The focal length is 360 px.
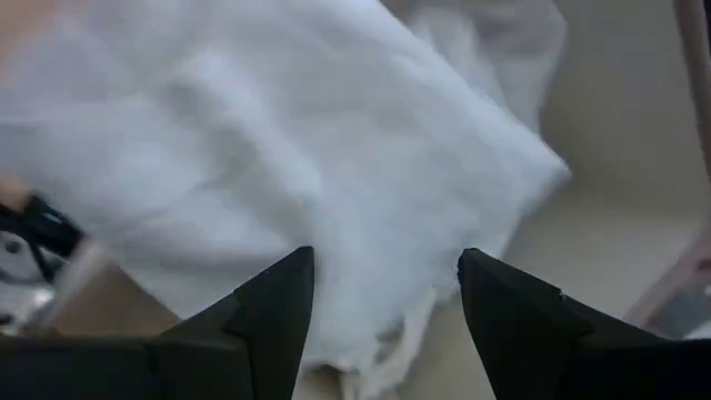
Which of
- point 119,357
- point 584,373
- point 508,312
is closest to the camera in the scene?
point 119,357

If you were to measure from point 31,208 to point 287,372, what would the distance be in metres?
0.309

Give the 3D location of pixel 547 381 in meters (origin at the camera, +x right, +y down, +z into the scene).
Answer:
(0.034, 0.032, 0.064)

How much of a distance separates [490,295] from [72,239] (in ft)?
1.090

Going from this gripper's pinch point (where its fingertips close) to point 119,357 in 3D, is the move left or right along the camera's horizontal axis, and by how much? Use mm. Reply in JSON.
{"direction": "left", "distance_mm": 33}

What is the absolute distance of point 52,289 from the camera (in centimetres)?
28.9

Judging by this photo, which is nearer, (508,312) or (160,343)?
(160,343)

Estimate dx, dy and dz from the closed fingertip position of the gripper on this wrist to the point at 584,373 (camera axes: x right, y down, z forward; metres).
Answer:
(0.025, 0.007, -0.054)

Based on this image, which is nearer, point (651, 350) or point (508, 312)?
point (651, 350)

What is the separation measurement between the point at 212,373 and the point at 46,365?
0.017 m

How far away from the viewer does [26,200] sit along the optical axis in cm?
27.2

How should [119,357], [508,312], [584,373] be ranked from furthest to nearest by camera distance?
[508,312] → [584,373] → [119,357]

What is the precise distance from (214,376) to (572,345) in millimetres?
54

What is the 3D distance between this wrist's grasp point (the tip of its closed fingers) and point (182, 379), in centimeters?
7.6

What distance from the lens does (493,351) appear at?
0.274 ft

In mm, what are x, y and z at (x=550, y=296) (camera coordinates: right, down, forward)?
(39, 19, 73)

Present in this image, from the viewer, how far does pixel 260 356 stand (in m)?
0.063

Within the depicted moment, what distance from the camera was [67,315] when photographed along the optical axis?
0.845 ft

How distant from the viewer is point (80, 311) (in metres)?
0.256

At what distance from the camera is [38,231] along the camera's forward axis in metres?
0.279

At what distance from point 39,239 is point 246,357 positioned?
32.5 cm

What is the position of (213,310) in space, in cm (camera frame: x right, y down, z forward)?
(-2.7, 2.0, 6.7)

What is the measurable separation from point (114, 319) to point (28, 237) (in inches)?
4.02

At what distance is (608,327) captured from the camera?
61 millimetres

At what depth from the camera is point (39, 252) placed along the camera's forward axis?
11.15 inches
